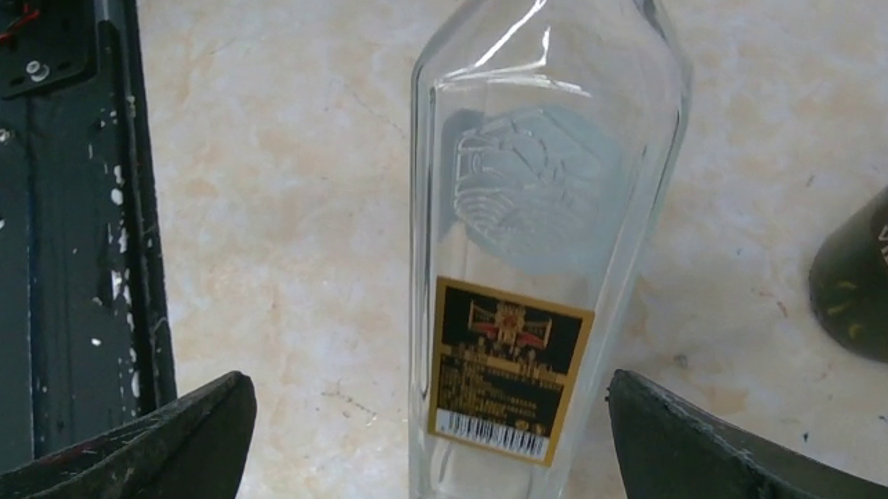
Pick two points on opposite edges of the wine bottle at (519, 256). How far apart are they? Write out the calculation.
Real span: about 5.9 cm
Edge pixels: (412, 255), (635, 258)
Span in pixels = sqrt((635 - 412)^2 + (258 - 255)^2) = 223 px
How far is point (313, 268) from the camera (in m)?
0.34
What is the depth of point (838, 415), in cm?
27.6
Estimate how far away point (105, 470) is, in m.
0.09
